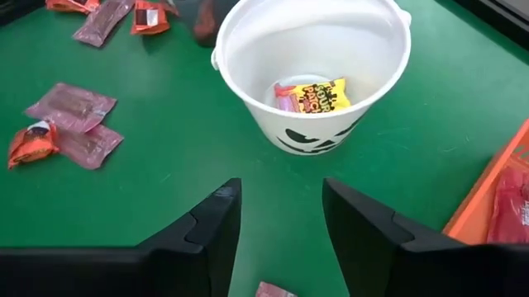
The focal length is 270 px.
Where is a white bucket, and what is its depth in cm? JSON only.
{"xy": [314, 67], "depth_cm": 31.3}
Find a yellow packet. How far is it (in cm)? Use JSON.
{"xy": [318, 94], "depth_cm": 29.9}
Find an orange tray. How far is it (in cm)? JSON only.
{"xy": [508, 202], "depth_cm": 23.8}
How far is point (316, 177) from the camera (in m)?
0.28
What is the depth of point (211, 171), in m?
0.30
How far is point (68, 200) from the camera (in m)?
0.30
